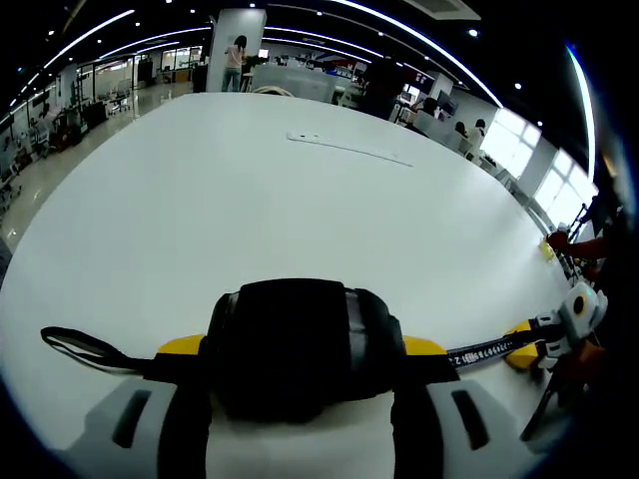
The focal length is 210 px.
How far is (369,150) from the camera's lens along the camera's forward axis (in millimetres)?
434

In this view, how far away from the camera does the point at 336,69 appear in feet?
13.30

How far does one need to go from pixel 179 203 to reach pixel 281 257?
0.13 metres

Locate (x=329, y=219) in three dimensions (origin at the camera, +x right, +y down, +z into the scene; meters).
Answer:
(0.020, -0.029, 0.227)

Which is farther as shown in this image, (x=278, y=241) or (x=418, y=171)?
(x=418, y=171)

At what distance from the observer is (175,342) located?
0.260ft

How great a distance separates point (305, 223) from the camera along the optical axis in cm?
21.3

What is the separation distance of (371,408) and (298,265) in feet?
0.42

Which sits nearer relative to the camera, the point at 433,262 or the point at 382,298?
the point at 382,298

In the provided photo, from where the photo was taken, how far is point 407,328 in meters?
0.16

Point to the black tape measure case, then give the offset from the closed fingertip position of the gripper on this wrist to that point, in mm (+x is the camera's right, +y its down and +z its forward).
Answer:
(301, 344), offset (-7, -25, -50)

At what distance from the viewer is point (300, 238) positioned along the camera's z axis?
0.650 ft

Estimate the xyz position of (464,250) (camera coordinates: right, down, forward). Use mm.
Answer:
(236, 9, 263)

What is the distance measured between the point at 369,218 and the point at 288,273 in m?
0.13

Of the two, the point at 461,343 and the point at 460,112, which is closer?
the point at 461,343

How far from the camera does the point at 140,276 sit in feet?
0.42

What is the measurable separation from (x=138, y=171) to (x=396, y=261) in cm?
36.0

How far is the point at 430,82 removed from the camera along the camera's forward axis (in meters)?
2.32
